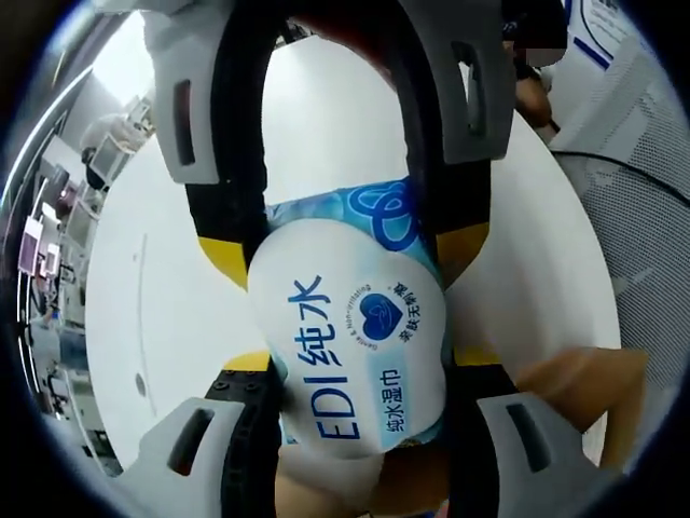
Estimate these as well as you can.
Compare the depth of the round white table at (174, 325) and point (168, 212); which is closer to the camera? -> Between the round white table at (174, 325) and point (168, 212), the lens is nearest to the round white table at (174, 325).
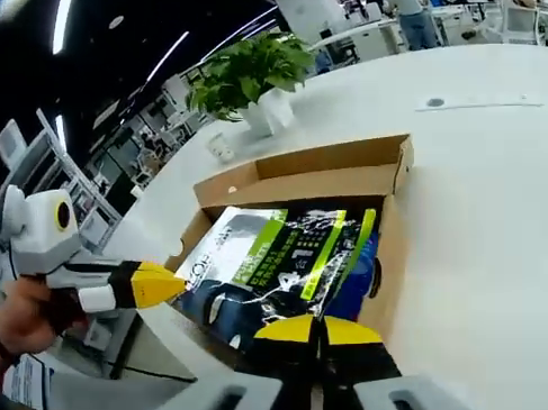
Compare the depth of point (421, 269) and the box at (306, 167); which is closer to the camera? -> Between point (421, 269) and the box at (306, 167), the lens is nearest to point (421, 269).
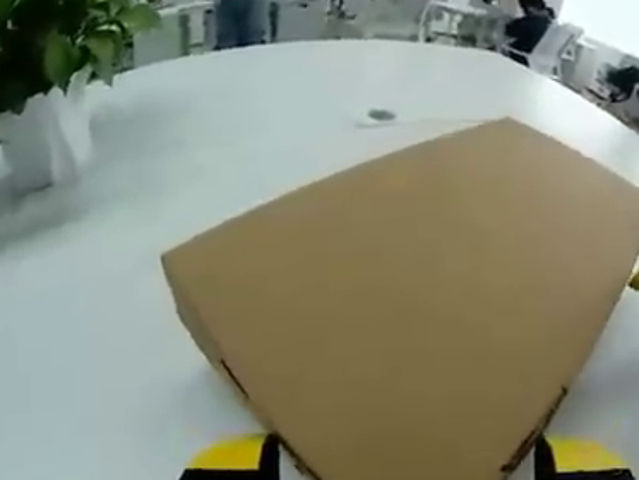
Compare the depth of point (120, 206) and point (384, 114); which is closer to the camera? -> Between point (120, 206) and point (384, 114), the lens is nearest to point (120, 206).
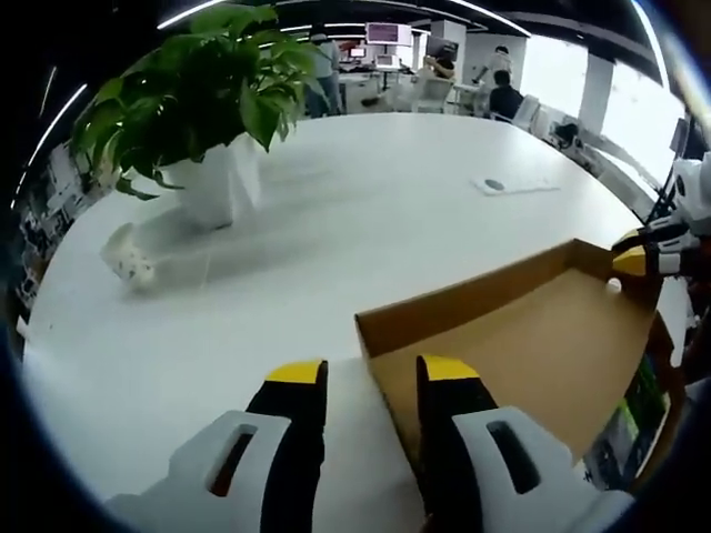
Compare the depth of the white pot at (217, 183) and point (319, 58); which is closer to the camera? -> Between the white pot at (217, 183) and point (319, 58), the lens is nearest to the white pot at (217, 183).
